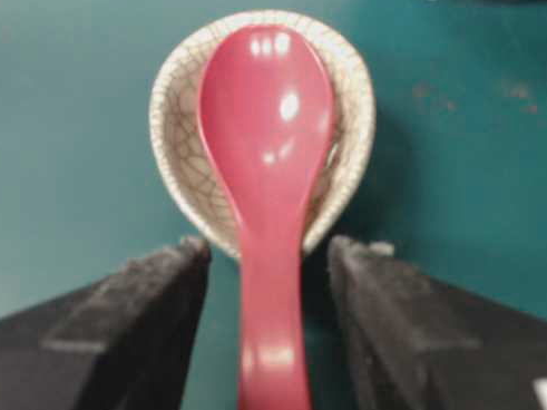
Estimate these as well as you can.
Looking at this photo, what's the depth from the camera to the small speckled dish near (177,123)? Roughly 0.204m
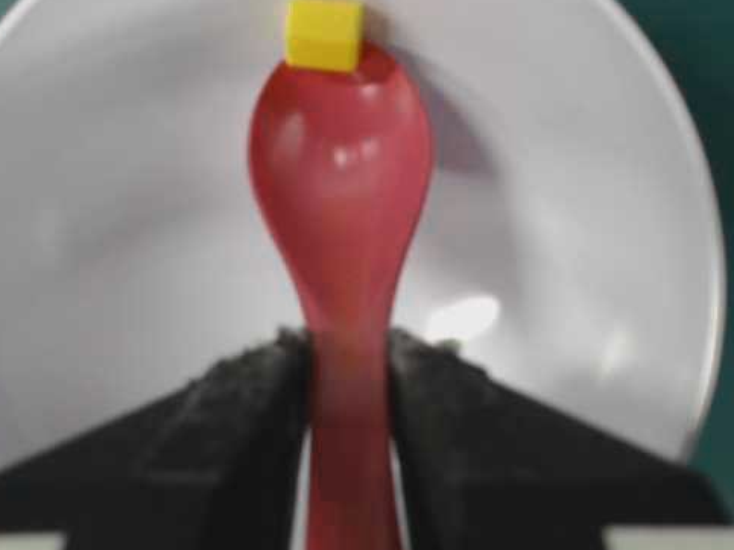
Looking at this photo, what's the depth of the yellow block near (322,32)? Roughly 0.191m
